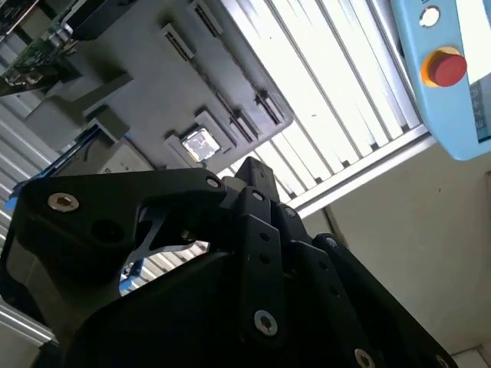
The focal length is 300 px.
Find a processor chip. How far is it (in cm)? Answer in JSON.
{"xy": [200, 143], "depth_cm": 34.8}
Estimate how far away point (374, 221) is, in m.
1.359
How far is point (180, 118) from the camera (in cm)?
34.4
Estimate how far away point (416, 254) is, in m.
1.450
